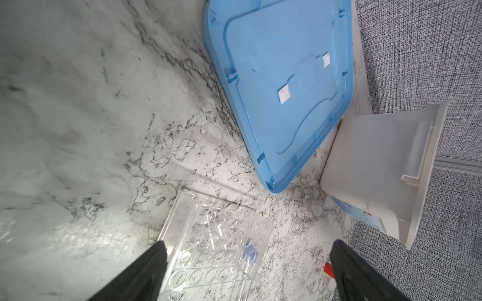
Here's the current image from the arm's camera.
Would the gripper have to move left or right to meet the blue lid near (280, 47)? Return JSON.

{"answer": "right"}

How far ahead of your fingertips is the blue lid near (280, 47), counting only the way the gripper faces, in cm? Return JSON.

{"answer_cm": 20.4}

